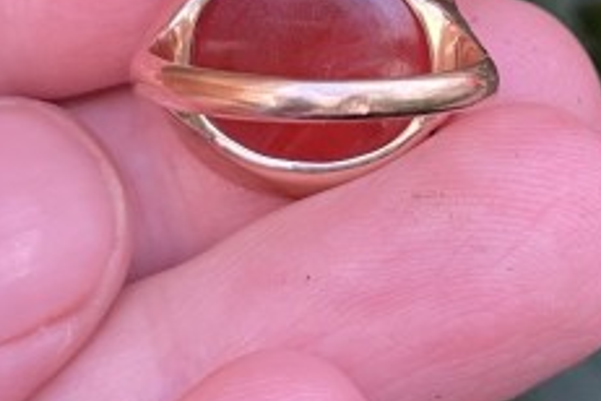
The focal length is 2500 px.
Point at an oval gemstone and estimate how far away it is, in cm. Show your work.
Position in the image: (310, 48)
Edges: (199, 19), (427, 71)
Size in the image = sqrt((427 - 199)**2 + (71 - 19)**2) = 234 px
Actual size ~ 1.4 cm
Distance from the camera = focal length * actual size / size in the image = 2500 * 1.4 / 234 = 15.0 cm
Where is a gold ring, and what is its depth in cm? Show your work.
Position in the image: (310, 50)
Edges: (136, 58), (485, 50)
Size in the image = sqrt((485 - 136)**2 + (58 - 50)**2) = 349 px
Actual size ~ 2.1 cm
Distance from the camera = focal length * actual size / size in the image = 2500 * 2.1 / 349 = 15.0 cm
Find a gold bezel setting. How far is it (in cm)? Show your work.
Position in the image: (300, 95)
Edges: (136, 58), (480, 45)
Size in the image = sqrt((480 - 136)**2 + (58 - 45)**2) = 344 px
Actual size ~ 2.1 cm
Distance from the camera = focal length * actual size / size in the image = 2500 * 2.1 / 344 = 15.3 cm
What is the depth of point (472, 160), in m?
0.151
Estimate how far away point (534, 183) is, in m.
0.150
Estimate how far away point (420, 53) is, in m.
0.152
